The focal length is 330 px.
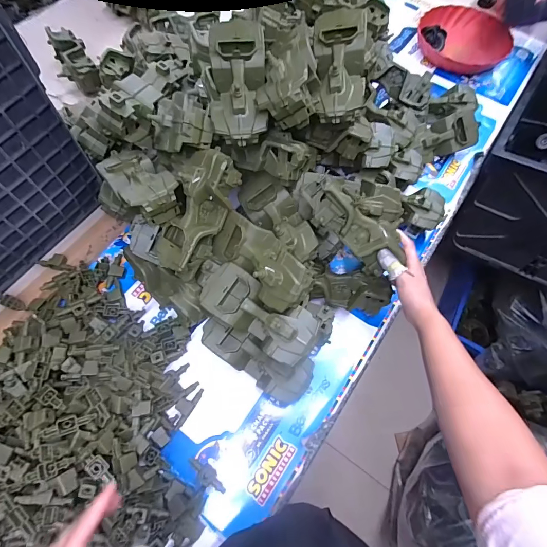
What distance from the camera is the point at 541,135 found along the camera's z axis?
92.7 centimetres

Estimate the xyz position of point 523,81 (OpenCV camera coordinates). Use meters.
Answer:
(0.651, -0.499, 0.855)

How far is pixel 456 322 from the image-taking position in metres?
1.138

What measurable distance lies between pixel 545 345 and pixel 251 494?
0.883 m

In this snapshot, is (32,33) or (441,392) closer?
(441,392)

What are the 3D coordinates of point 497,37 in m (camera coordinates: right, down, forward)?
(0.589, -0.621, 0.863)

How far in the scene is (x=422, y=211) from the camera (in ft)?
1.972

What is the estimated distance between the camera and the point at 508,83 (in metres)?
0.866

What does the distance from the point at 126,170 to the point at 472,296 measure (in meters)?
1.129

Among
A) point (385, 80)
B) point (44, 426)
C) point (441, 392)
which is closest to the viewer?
point (441, 392)

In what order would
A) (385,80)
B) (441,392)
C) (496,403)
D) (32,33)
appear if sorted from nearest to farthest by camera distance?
(496,403)
(441,392)
(385,80)
(32,33)

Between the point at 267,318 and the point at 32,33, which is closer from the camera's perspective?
the point at 267,318

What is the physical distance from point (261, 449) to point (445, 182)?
0.654m

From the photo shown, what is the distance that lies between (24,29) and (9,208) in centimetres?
64.1

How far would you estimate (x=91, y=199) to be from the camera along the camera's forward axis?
0.621m

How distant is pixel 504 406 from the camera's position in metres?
0.340

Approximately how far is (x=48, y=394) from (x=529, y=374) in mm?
1157

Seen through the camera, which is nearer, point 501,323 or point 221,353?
point 221,353

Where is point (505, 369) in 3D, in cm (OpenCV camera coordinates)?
(66.9, 27.6, 94.7)

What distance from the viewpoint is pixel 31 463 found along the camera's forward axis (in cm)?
42.1

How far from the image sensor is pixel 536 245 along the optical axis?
0.786 metres

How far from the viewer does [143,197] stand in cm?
44.7

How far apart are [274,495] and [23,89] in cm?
64.4
